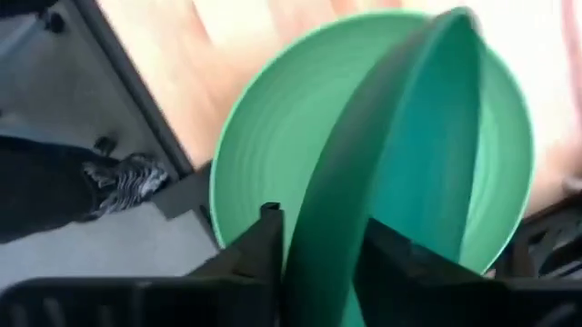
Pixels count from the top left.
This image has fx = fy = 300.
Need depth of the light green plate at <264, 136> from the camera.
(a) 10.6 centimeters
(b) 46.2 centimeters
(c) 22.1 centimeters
(c)
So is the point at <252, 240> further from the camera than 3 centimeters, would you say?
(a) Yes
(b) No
(a)
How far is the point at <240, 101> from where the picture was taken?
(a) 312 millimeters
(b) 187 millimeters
(b)
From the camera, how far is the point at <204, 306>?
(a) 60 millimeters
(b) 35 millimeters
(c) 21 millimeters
(b)
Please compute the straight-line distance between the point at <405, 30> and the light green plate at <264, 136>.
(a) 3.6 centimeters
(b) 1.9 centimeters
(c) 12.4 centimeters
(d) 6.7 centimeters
(c)
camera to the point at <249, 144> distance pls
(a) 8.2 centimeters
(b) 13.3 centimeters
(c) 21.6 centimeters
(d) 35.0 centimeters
(c)
